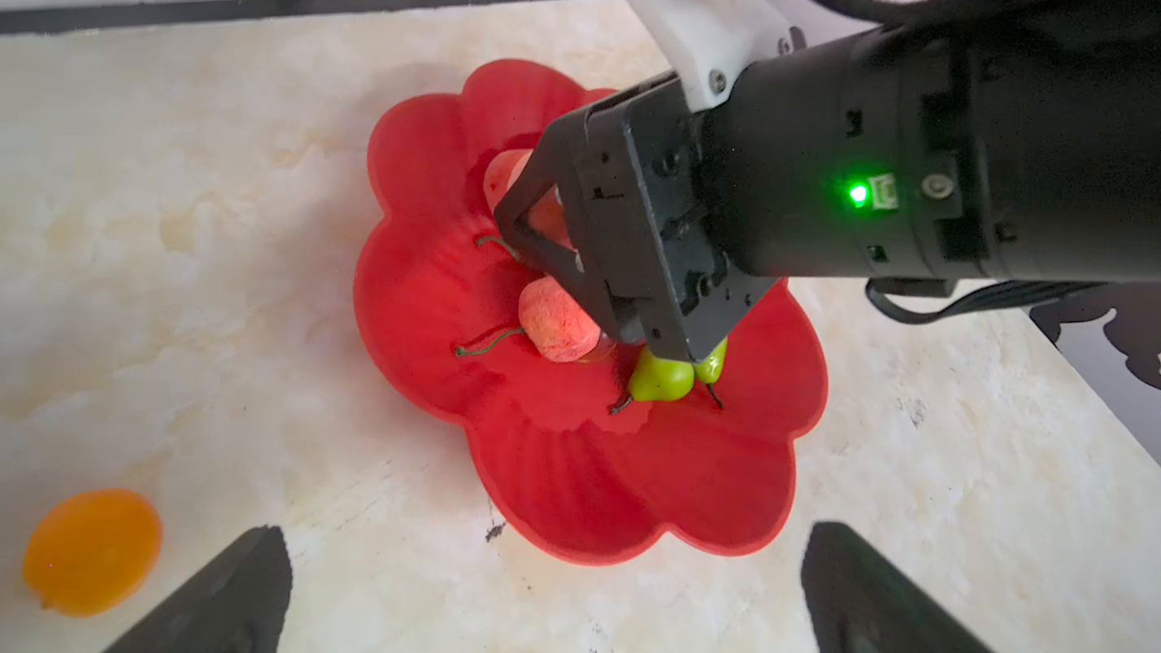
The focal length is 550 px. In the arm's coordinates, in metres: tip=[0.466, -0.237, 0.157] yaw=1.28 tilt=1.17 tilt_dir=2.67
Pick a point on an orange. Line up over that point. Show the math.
Orange: at (91, 554)
Going straight down, the gripper lands at: (386, 637)
Offset right in the image ≈ -0.091 m
Offset up in the image ≈ 0.015 m
Image right, in the arm's axes = (cos(yaw), sin(yaw)) = (cos(1.28), sin(1.28)) = (0.287, 0.958)
Image up, in the arm's axes = (-sin(yaw), cos(yaw)) = (-0.958, 0.287)
Move = offset right × image right + offset up × image up = -0.091 × (0.287, 0.958) + 0.015 × (-0.958, 0.287) = (-0.040, -0.083) m
Goal = tip + move = (0.466, -0.237) + (-0.040, -0.083) = (0.426, -0.320) m
Length of the move = √((-0.040)² + (-0.083)²) = 0.092 m
Already lined up (within 0.02 m)? 0.092 ≥ 0.02, so no
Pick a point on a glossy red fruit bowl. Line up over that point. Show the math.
Glossy red fruit bowl: at (595, 483)
Going straight down, the gripper lands at: (386, 637)
Offset right in the image ≈ 0.077 m
Offset up in the image ≈ 0.052 m
Image right, in the arm's axes = (cos(yaw), sin(yaw)) = (cos(1.28), sin(1.28)) = (0.287, 0.958)
Image up, in the arm's axes = (-sin(yaw), cos(yaw)) = (-0.958, 0.287)
Move = offset right × image right + offset up × image up = 0.077 × (0.287, 0.958) + 0.052 × (-0.958, 0.287) = (-0.028, 0.089) m
Goal = tip + move = (0.466, -0.237) + (-0.028, 0.089) = (0.438, -0.148) m
Length of the move = √((-0.028)² + 0.089²) = 0.093 m
Already lined up (within 0.02 m)? 0.093 ≥ 0.02, so no
